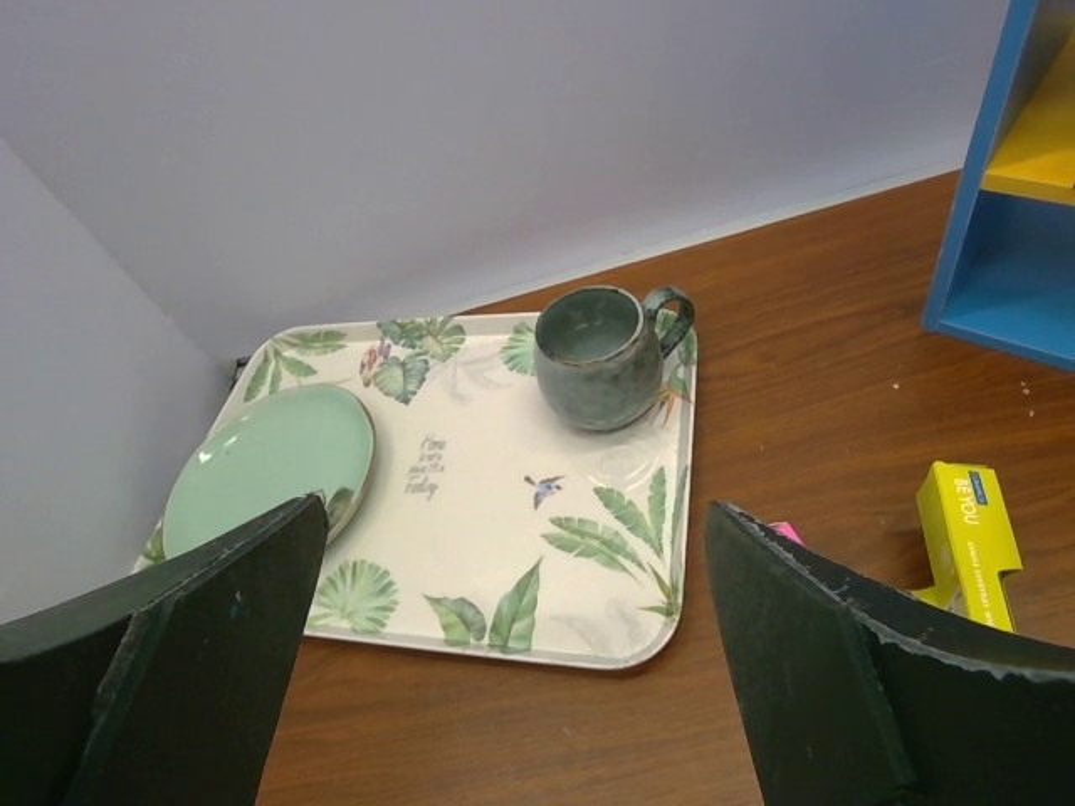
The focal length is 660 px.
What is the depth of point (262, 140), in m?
0.542
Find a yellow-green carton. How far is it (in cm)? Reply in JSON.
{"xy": [971, 549], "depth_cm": 33.1}
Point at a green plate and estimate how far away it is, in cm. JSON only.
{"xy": [304, 440], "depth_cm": 57.7}
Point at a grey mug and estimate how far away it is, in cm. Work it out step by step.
Pixel: (610, 376)
Edge pixels: (611, 429), (615, 288)
Size in pixels = √((615 - 611)² + (429 - 288)²) = 141 px
True size ≈ 10.5 cm
Depth = focal length · true size / size in pixels = 660 · 10.5 / 141 = 49.1 cm
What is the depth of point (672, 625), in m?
0.406
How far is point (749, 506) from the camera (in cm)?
45.6
